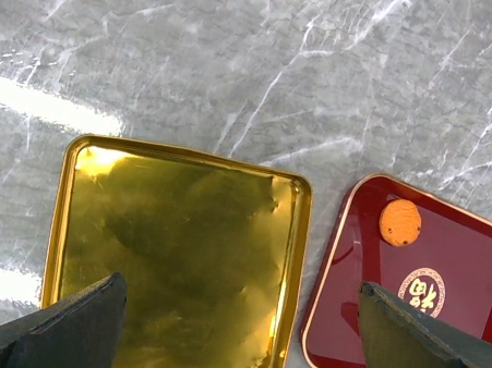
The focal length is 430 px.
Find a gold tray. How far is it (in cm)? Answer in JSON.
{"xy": [204, 230], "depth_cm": 31.1}
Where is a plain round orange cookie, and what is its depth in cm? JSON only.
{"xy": [400, 219], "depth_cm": 36.4}
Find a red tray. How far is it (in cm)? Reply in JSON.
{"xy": [475, 270], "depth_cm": 41.2}
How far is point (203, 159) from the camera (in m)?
0.302
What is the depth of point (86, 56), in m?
0.271
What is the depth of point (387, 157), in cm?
36.3
